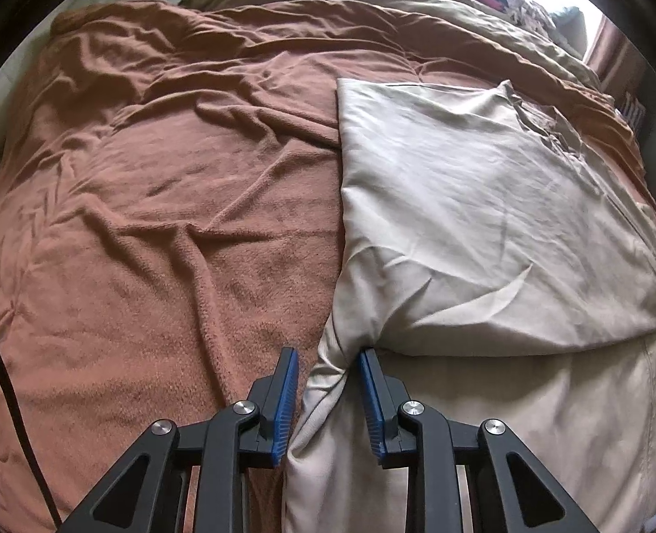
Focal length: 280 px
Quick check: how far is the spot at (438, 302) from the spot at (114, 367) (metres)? 0.167 metres.
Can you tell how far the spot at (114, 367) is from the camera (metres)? 0.105 metres.
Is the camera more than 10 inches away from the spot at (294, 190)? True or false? False.
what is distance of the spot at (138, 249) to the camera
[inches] 5.5 inches.
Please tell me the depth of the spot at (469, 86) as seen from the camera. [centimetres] 33.2 centimetres.
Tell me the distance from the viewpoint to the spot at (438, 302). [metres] 0.117 metres.
